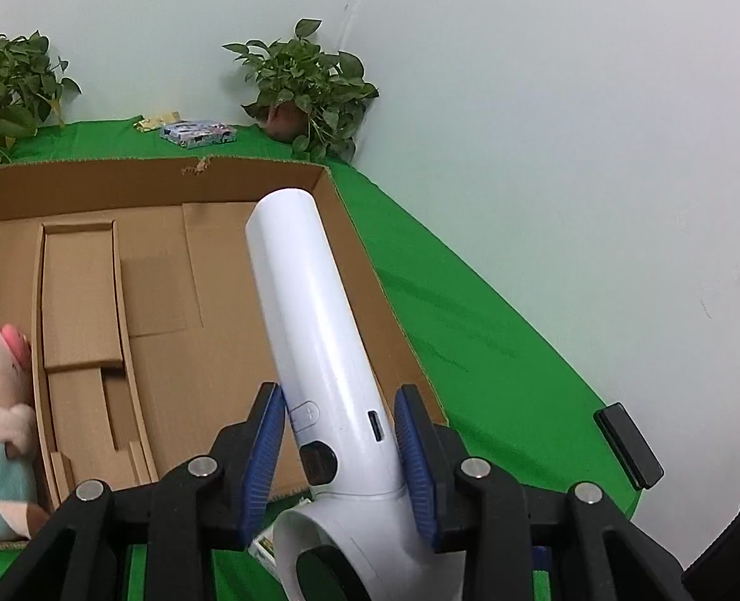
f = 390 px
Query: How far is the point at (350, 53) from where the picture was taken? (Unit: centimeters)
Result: Close to 99.0 cm.
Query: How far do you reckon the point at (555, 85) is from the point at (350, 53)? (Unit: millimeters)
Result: ~678 mm
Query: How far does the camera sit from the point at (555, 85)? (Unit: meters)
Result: The camera is 0.571 m from the point at (555, 85).
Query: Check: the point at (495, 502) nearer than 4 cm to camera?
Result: No
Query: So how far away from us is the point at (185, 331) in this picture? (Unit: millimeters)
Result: 337 mm, roughly.
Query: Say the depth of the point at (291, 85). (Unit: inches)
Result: The camera is 35.6 in from the point at (291, 85).
